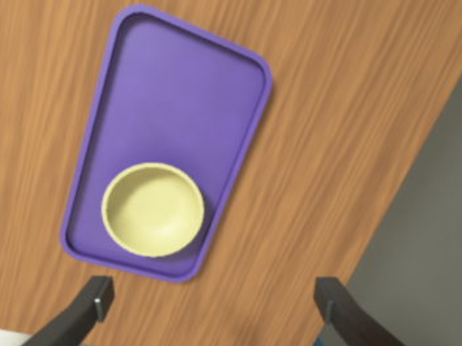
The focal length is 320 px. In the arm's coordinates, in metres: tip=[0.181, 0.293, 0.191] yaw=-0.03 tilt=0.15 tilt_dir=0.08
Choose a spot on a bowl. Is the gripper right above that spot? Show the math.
Bowl: pixel (152, 209)
Spot straight below the gripper: (190, 190)
Error right in the image ≈ -0.032 m
Error up in the image ≈ -0.019 m
Image right, in the arm's axes = (cos(yaw), sin(yaw)) = (cos(-0.03), sin(-0.03)) = (1.000, -0.030)
Image up, in the arm's axes = (-sin(yaw), cos(yaw)) = (0.030, 1.000)
Move = error right × image right + error up × image up = -0.032 × (1.000, -0.030) + (-0.019) × (0.030, 1.000) = (-0.033, -0.018) m
Goal = tip + move = (0.181, 0.293) + (-0.033, -0.018) = (0.148, 0.275) m
Distance to move = √((-0.033)² + (-0.018)²) = 0.038 m
Lined up (within 0.02 m)? 0.038 ≥ 0.02, so no
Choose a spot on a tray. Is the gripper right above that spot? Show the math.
Tray: pixel (169, 119)
Spot straight below the gripper: (190, 190)
Error right in the image ≈ -0.015 m
Error up in the image ≈ 0.056 m
Image right, in the arm's axes = (cos(yaw), sin(yaw)) = (cos(-0.03), sin(-0.03)) = (1.000, -0.030)
Image up, in the arm's axes = (-sin(yaw), cos(yaw)) = (0.030, 1.000)
Move = error right × image right + error up × image up = -0.015 × (1.000, -0.030) + 0.056 × (0.030, 1.000) = (-0.013, 0.056) m
Goal = tip + move = (0.181, 0.293) + (-0.013, 0.056) = (0.168, 0.349) m
Distance to move = √((-0.013)² + 0.056²) = 0.057 m
Lined up (within 0.02 m)? 0.057 ≥ 0.02, so no
